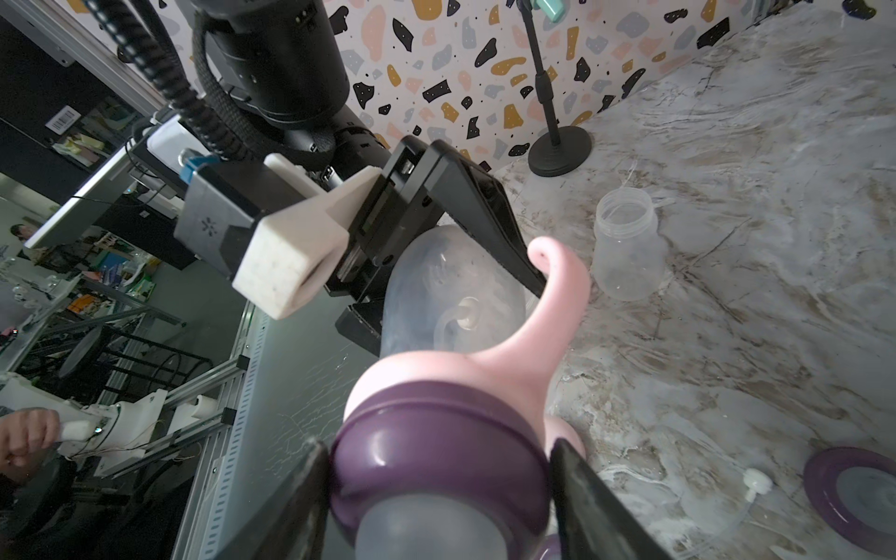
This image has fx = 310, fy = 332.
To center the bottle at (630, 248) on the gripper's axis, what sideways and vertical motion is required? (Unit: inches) 7.8 in right; 1.4 in down
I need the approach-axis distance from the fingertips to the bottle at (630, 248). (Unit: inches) 9.9 in
